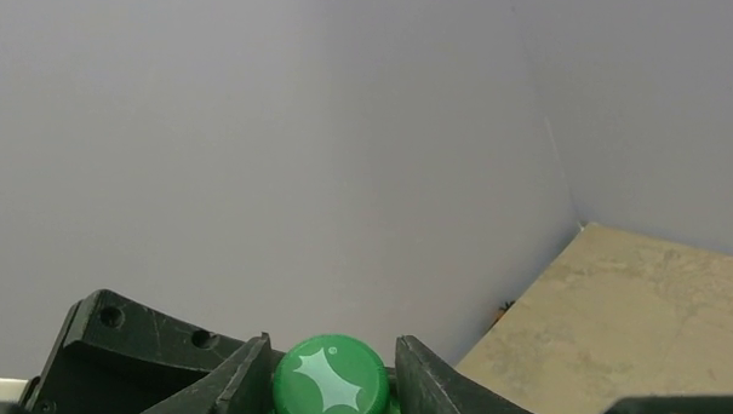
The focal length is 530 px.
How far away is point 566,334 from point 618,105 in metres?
0.326

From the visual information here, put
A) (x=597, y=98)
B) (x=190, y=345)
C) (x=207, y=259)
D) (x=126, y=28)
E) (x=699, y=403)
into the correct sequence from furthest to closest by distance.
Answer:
(x=597, y=98) > (x=207, y=259) > (x=126, y=28) > (x=190, y=345) > (x=699, y=403)

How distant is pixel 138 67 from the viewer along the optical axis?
52.0 centimetres

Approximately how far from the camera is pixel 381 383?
0.432 feet

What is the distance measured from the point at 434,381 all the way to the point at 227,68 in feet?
1.734

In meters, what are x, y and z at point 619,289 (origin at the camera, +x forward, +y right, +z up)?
(0.774, 0.366, -0.121)

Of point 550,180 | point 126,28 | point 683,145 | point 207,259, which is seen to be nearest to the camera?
point 126,28

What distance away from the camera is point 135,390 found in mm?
182

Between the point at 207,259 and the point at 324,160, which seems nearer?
the point at 207,259

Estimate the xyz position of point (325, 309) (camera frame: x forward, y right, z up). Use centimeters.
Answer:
(68.3, -5.5, -13.4)

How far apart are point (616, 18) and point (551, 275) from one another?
15.36 inches

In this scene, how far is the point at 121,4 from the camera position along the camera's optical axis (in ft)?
1.651

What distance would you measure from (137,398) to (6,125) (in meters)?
0.408

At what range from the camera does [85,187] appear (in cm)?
51.1

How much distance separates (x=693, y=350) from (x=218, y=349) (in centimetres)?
66.1

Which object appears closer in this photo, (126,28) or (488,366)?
(126,28)

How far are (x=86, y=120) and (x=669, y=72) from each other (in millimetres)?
664

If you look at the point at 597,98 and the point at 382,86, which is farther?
the point at 597,98

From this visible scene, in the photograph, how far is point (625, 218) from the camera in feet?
2.765

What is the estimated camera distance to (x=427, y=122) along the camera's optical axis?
720 millimetres

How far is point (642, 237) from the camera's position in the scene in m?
0.830

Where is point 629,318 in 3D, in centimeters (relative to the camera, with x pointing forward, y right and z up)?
(72.8, 35.8, -15.3)

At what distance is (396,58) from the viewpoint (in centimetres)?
67.8
